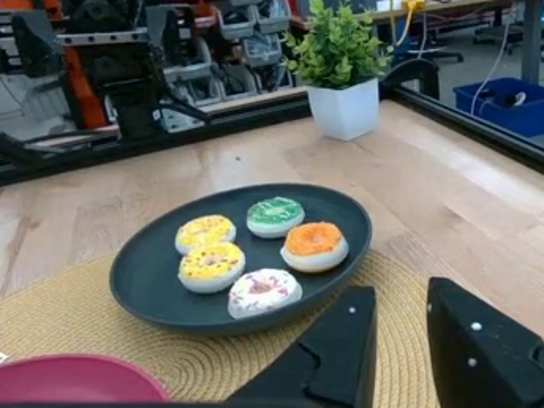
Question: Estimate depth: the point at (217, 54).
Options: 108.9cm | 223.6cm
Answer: 223.6cm

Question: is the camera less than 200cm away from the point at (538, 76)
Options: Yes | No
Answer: No

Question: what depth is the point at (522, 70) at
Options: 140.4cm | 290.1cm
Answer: 290.1cm

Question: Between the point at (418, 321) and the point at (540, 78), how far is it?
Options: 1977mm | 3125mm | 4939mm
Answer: 3125mm

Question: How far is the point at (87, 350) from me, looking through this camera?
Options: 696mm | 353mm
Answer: 353mm

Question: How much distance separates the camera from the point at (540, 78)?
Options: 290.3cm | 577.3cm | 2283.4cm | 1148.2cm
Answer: 290.3cm

